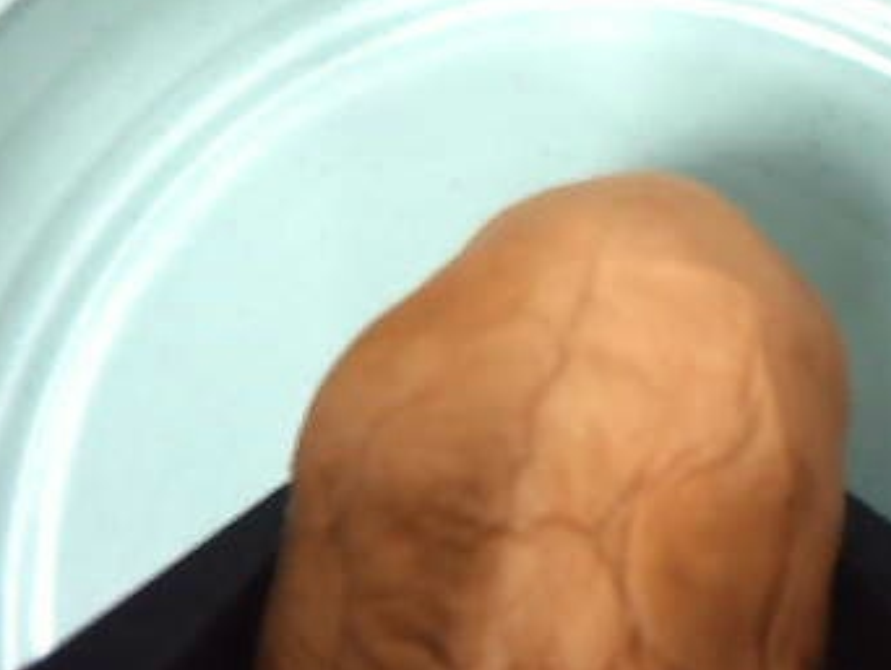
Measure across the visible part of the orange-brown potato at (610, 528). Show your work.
Physical size ≈ 4.1 cm
Edge pixels: (289, 510), (835, 542)
Size in pixels = √((835 - 289)² + (542 - 510)²) = 547 px
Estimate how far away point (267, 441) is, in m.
0.153
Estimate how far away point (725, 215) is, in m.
0.095
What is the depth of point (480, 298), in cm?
8.8
